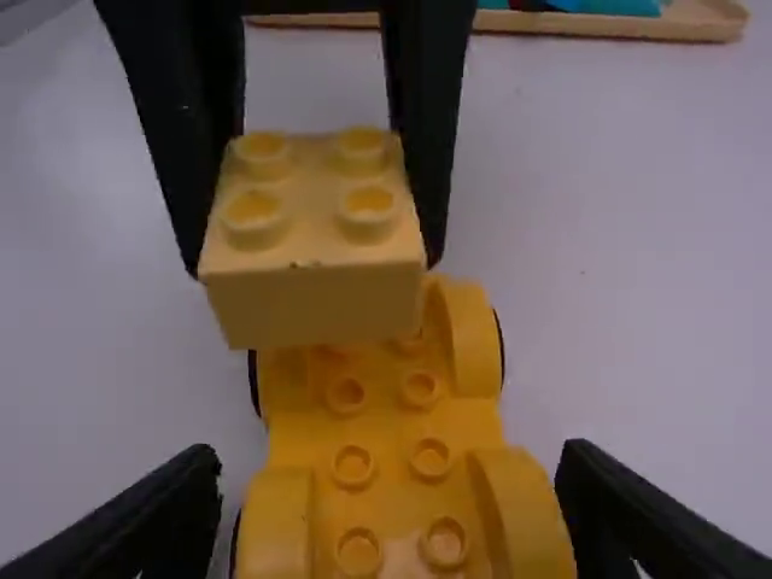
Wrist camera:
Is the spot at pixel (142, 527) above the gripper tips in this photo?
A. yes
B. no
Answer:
B. no
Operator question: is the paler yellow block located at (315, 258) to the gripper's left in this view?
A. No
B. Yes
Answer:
B. Yes
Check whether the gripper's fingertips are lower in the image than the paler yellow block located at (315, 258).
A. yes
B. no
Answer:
A. yes
